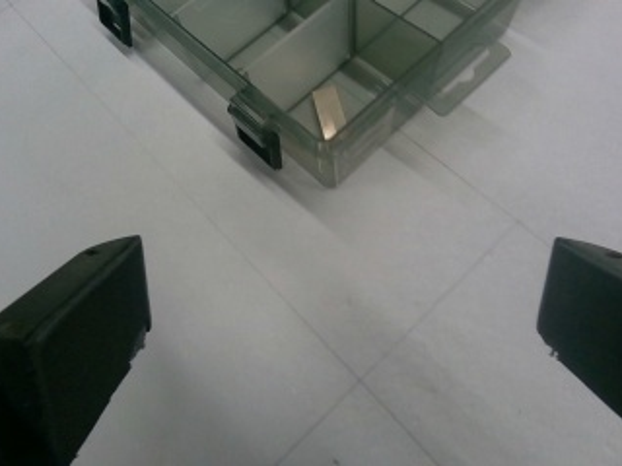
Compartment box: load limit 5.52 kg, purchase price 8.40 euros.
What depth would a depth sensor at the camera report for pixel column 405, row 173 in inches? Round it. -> 7 inches
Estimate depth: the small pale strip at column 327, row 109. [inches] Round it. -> 8 inches
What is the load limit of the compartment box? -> The compartment box has a load limit of 5.52 kg.
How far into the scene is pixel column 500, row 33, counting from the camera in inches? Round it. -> 8 inches
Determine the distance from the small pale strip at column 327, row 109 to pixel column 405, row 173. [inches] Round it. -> 2 inches
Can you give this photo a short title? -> Gripper facing a clear organiser box
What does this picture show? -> A see-through compartment box with a small gold-coloured piece inside sits on a pale surface, with two dark gripper fingers at the sides of the view.
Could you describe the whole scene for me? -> A transparent, greyish-green box with dividers and black latches sits at the top of the view, holding a small gold-coloured piece in its corner compartment. The surface beneath is whitish with thin lines crossing it. Two dark gripper fingers reach in from the left and right edges.
